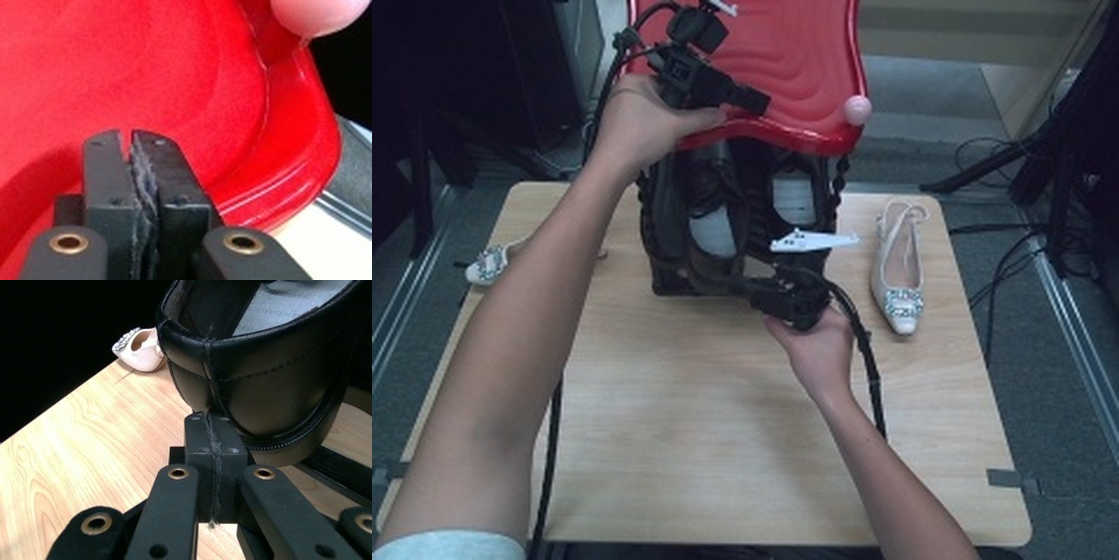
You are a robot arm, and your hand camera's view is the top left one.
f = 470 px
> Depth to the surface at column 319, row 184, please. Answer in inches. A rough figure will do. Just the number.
6
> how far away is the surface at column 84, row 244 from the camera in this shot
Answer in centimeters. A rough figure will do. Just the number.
7
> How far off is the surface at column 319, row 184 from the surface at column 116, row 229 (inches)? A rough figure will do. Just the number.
4
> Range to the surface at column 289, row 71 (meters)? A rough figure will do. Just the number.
0.19
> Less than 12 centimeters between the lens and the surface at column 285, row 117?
no
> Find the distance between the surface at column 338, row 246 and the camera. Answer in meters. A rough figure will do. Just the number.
0.56
